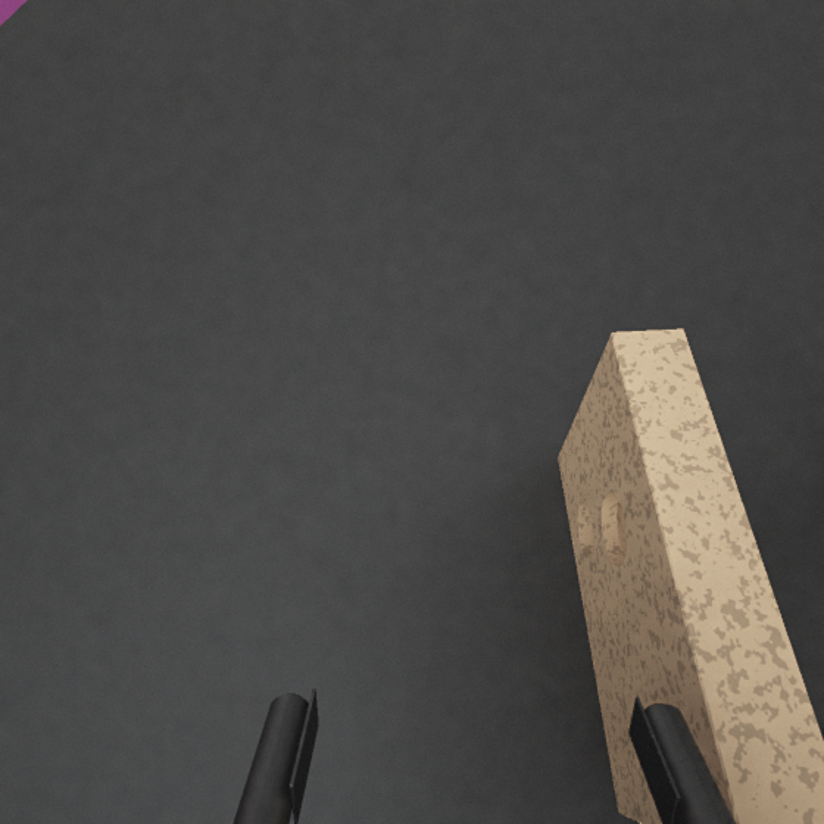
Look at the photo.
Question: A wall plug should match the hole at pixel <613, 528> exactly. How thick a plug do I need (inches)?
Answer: 1.0 inches

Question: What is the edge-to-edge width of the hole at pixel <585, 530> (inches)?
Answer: 0.9 inches

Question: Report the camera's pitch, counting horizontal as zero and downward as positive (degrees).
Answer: 60°

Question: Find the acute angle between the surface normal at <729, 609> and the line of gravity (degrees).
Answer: 0°

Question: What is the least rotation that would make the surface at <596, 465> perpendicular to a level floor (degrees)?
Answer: 0°

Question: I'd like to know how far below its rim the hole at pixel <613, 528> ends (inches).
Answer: 0.2 inches

